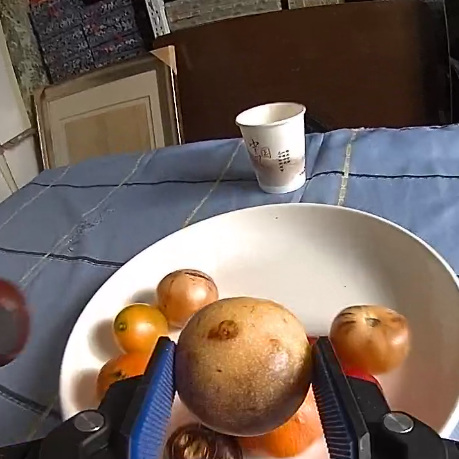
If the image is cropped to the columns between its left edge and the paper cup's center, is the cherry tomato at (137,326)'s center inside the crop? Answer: Yes
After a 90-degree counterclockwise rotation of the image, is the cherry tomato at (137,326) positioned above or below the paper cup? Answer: Below
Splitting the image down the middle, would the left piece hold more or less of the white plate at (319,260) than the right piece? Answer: Less
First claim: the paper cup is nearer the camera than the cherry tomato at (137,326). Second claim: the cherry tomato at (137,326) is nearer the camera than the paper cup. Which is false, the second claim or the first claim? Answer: The first claim
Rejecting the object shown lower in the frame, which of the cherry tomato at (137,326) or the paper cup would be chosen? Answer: The paper cup
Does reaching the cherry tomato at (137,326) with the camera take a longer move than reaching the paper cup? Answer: No
